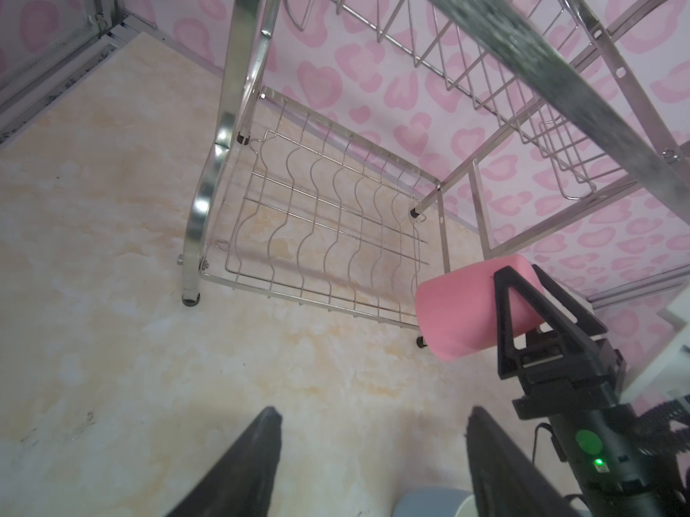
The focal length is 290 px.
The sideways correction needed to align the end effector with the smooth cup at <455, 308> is 0.080 meters to the right.
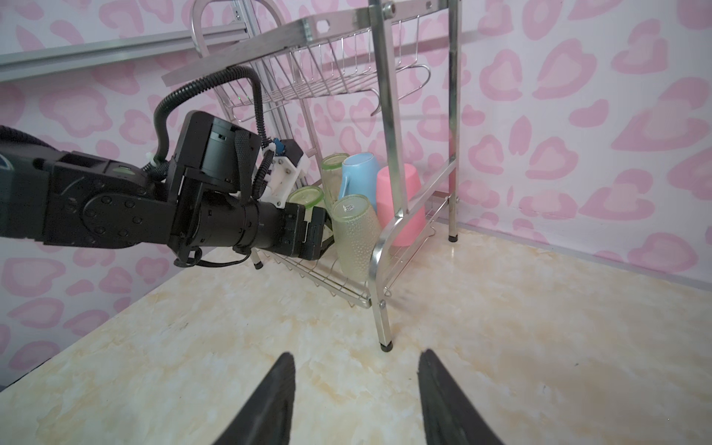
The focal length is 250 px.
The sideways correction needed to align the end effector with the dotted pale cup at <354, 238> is 0.004 meters to the right.
